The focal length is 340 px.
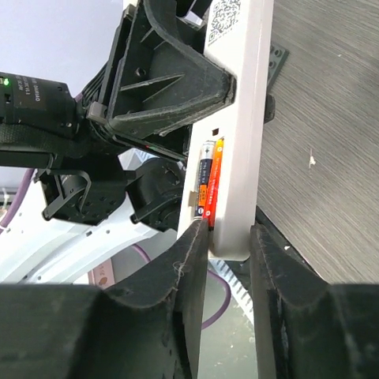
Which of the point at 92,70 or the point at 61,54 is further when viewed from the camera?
the point at 92,70

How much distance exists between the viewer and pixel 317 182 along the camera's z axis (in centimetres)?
39.8

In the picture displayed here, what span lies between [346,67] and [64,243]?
38.5 cm

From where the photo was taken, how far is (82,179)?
32.6cm

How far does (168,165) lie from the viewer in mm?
430

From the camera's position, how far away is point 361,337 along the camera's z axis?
0.096 ft

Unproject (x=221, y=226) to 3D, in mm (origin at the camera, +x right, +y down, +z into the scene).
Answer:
(14, 16, 144)

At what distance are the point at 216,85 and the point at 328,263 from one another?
305 mm

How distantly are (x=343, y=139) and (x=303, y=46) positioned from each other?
136 mm

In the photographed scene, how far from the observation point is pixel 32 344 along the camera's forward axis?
33 millimetres

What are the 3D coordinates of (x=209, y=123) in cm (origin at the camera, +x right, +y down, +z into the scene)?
(1.1, -3.3, 16.9)

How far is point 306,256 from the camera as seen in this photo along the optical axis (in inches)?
16.07

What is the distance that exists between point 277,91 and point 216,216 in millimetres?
351

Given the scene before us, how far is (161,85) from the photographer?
0.196 m

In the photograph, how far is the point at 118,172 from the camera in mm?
335

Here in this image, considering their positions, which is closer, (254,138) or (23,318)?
(23,318)

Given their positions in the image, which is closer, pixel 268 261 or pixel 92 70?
pixel 268 261
